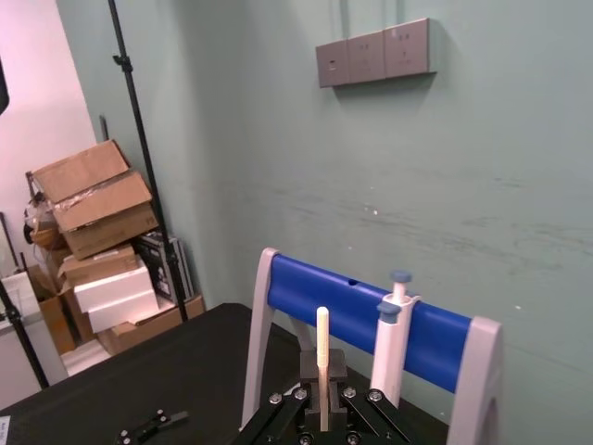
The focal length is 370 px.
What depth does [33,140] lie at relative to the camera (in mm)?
2189

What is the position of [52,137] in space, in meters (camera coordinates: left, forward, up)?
(1.543, 2.250, 0.565)

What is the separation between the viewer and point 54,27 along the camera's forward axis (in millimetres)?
2161

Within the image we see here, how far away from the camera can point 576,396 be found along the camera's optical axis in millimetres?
650

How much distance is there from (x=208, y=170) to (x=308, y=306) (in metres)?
1.05

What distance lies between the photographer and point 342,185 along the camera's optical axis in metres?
0.91

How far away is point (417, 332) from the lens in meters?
0.34

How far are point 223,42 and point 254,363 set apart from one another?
96.3 cm

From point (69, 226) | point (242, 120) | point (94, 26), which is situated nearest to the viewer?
point (242, 120)

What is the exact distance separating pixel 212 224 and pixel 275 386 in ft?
3.14

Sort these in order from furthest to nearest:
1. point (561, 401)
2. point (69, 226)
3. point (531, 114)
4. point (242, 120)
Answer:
point (69, 226) → point (242, 120) → point (561, 401) → point (531, 114)

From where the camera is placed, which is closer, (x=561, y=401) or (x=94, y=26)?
(x=561, y=401)

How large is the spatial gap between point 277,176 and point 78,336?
1.72 meters

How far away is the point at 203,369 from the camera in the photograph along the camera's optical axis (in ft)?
2.25

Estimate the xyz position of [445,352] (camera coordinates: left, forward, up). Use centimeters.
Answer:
(-13.1, 32.8, -11.3)

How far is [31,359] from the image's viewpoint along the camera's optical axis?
3.362 feet

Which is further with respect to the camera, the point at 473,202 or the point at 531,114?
the point at 473,202

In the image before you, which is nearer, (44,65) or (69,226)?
(69,226)

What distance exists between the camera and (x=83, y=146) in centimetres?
237.2

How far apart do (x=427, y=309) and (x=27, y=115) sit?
2.62 metres

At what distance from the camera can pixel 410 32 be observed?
2.076 feet

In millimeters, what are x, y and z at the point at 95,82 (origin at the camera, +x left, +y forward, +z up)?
(1168, 2067, 837)

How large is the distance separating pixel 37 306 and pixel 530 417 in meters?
1.35
